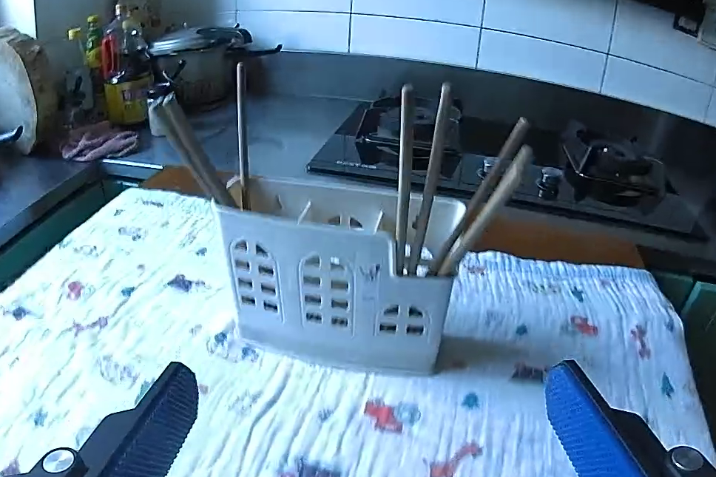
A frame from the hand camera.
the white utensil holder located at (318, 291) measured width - 7.2 inches
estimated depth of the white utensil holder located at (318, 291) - 13.9 inches
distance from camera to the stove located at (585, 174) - 32.2 inches
